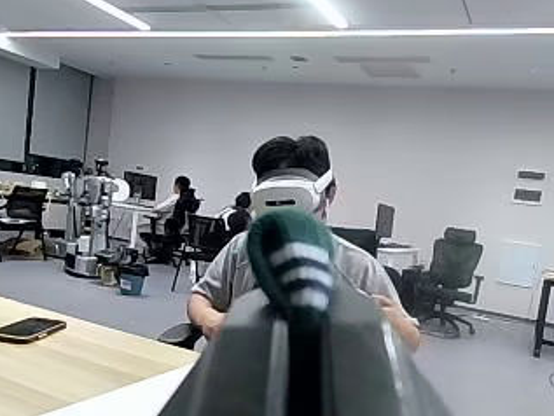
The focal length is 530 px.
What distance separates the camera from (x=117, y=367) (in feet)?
2.464

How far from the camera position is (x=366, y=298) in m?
0.081

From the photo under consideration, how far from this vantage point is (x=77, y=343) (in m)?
0.827

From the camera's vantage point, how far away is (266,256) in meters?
0.086
